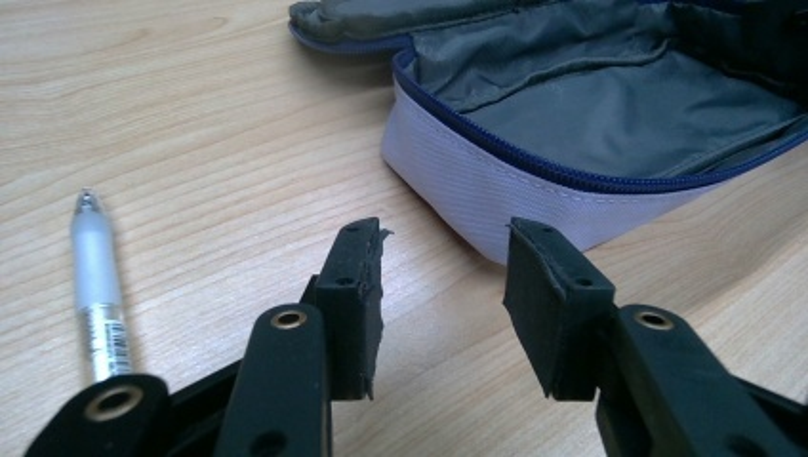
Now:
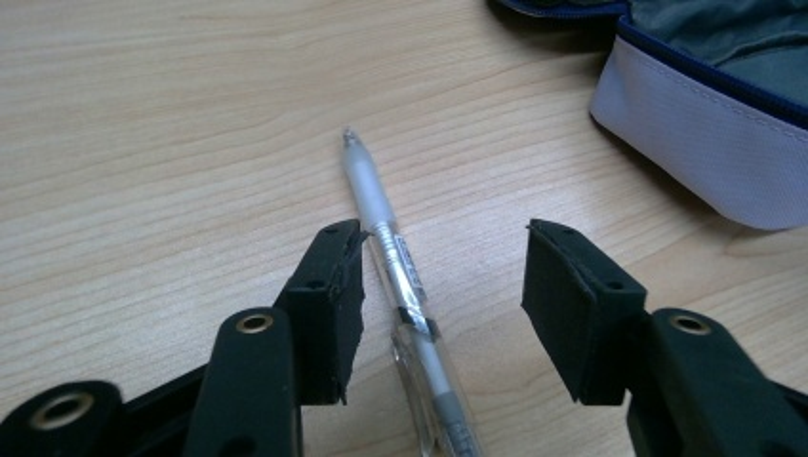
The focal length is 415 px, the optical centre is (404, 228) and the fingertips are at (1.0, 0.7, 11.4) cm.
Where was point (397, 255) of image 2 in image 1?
[101, 345]
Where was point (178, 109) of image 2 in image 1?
out of view
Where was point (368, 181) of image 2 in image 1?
[92, 255]
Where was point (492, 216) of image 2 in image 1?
[251, 278]
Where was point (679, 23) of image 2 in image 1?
[467, 55]
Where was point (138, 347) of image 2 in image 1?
out of view
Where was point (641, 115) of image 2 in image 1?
[409, 155]
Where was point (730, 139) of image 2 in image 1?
[475, 183]
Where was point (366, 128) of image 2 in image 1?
[123, 187]
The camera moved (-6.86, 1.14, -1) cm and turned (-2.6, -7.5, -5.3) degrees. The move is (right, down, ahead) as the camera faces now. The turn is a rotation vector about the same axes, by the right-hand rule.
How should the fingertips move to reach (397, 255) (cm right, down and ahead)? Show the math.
Match in image 1: (101, 345)
Lens distortion: small
Corrected for the turn = (101, 345) rotated by (2.6, 7.5, 5.3) degrees = (172, 293)
Parallax in x = 172 − 397 = -225 px
Pixels from centre = 172 − 404 = -232 px
Depth = (focal length × move right − pixels from centre × move ahead) / parallax = (415 × (-6.86) − (-232) × (-1)) / (-225) = (-2846.9 − 232) / (-225) = -3078.9 / (-225) = 13.7 cm
Right of the camera = (x − centre x) × depth / focal length = (397 − 404) × 13.7 / 415 = -0.2 cm
Down from the camera = (y − centre y) × depth / focal length = (255 − 228) × 13.7 / 415 = 0.9 cm
Offset = (right, down, depth) − fingertips = (-0.2, 0.9, 13.7) − (1.0, 0.7, 11.4) = (-1.2, 0.2, 2.3) cm
Between the fingers? no
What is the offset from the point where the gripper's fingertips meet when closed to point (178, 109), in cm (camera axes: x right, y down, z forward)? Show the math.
Match in image 1: out of view, so can't triangulate
Depth ≈ 18.2 cm
Right of the camera = (x − centre x) × depth / focal length = (178 − 404) × 18.2 / 415 = -9.9 cm
Down from the camera = (y − centre y) × depth / focal length = (109 − 228) × 18.2 / 415 = -5.2 cm
Offset = (right, down, depth) − fingertips = (-9.9, -5.2, 18.2) − (1.0, 0.7, 11.4) = (-10.9, -5.9, 6.8) cm
Between the fingers? no
